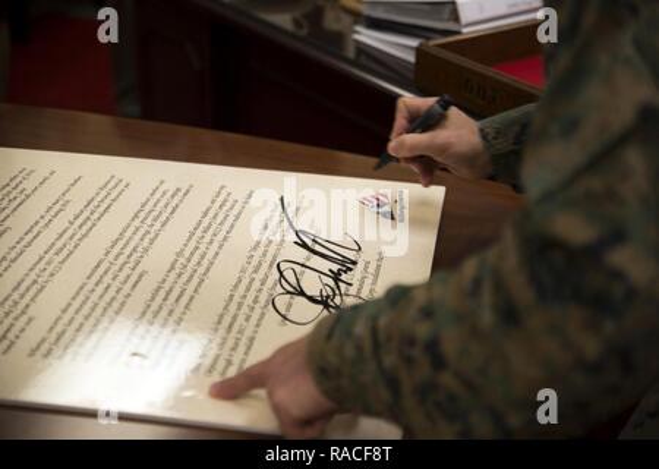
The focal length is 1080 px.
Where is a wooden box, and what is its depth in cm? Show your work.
Location: (478, 68)
Edge pixels: (415, 74), (539, 59)
Span in pixels = sqrt((539 - 415)**2 + (74 - 59)**2) = 125 px
Actual span ~ 24.0 cm
Distance from the camera = focal length * actual span / span in pixels = 1080 * 24.0 / 125 = 207.4 cm
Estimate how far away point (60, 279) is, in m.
1.54
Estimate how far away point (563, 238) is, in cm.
110.7
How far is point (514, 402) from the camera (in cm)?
116.6
